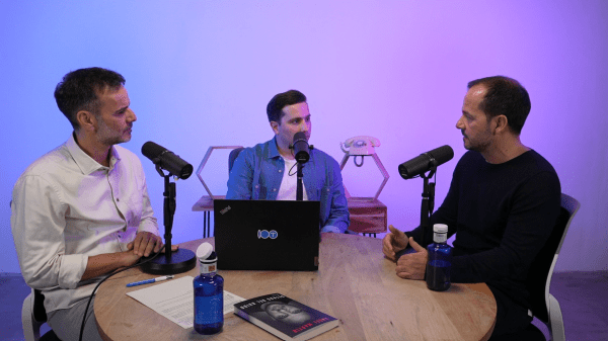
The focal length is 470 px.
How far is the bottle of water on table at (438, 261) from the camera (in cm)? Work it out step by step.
Edge pixels: (440, 223), (437, 291)
Physical size across the line of sight: about 21.0 cm
Size in pixels = sqrt((440 - 437)^2 + (291 - 223)^2) = 68 px
Depth = focal length * physical size / size in pixels = 470 * 21.0 / 68 = 145.1 cm
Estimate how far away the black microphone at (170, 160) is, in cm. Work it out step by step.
Edge pixels: (141, 146), (191, 174)
Physical size across the line of sight: about 19.2 cm
Size in pixels = sqrt((191 - 141)^2 + (174 - 146)^2) = 57 px
Depth = focal length * physical size / size in pixels = 470 * 19.2 / 57 = 158.3 cm
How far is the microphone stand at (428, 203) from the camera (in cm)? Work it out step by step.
Edge pixels: (430, 161), (425, 245)
Physical size across the line of sight: about 28.5 cm
Size in pixels = sqrt((430 - 425)^2 + (245 - 161)^2) = 84 px
Depth = focal length * physical size / size in pixels = 470 * 28.5 / 84 = 159.5 cm
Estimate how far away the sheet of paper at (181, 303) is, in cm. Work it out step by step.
Edge pixels: (126, 293), (244, 299)
Physical size across the line of sight: about 33.9 cm
Size in pixels = sqrt((244 - 126)^2 + (299 - 293)^2) = 118 px
Depth = focal length * physical size / size in pixels = 470 * 33.9 / 118 = 135.0 cm
